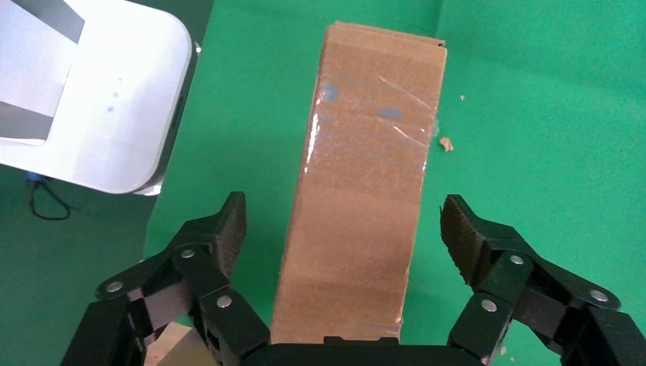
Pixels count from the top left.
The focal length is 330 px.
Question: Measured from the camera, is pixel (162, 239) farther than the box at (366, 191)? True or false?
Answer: true

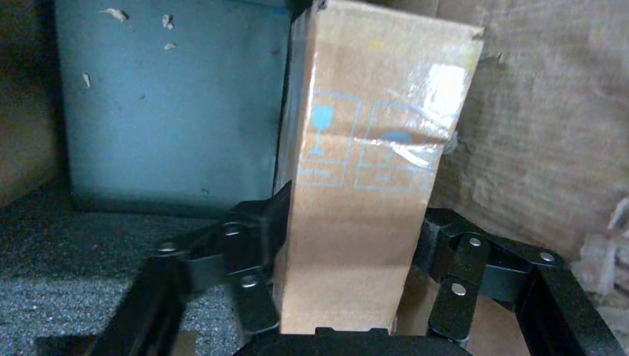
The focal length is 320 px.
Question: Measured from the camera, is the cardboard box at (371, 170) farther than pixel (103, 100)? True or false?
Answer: false

